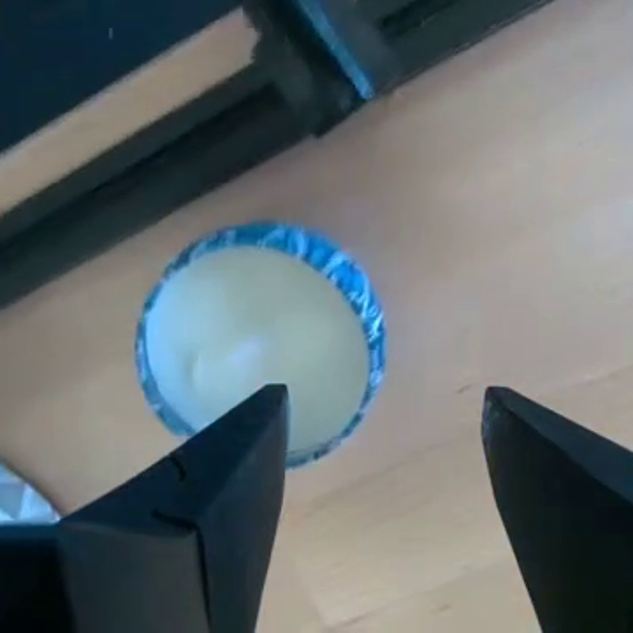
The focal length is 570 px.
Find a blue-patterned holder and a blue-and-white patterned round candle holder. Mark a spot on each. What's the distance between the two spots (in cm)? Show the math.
Blue-patterned holder: at (283, 238), depth ≈ 13.4 cm
Blue-and-white patterned round candle holder: at (261, 310), depth ≈ 13.9 cm
Gap in the image plane ≈ 1.8 cm
Depth gap = 13.9 - 13.4 = 0.5 cm
Straight-line distance = sqrt(gap in the image plane^2 + depth gap^2) = sqrt(1.8^2 + 0.5^2) = 1.9 cm
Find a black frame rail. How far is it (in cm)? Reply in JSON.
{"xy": [338, 50], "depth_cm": 12.4}
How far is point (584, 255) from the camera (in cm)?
16.0
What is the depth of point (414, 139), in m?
0.155
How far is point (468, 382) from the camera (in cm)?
17.2
